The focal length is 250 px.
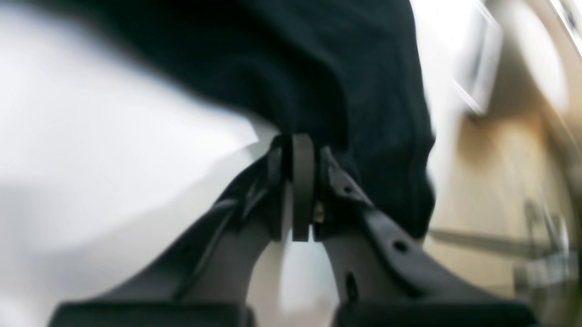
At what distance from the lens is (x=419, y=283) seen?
53 millimetres

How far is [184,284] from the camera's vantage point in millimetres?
52
